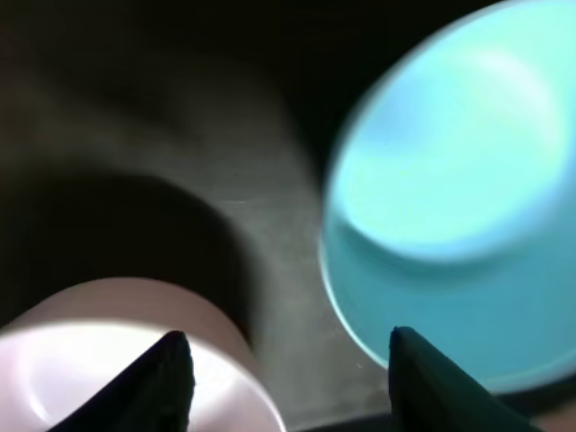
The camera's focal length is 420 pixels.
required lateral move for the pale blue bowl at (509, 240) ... right
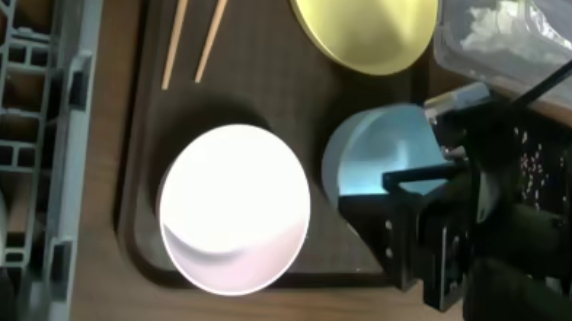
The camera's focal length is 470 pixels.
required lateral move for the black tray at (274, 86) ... right
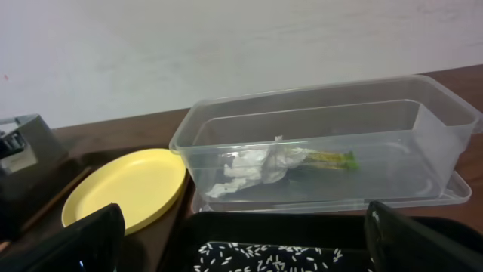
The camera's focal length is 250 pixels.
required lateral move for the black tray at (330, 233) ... right
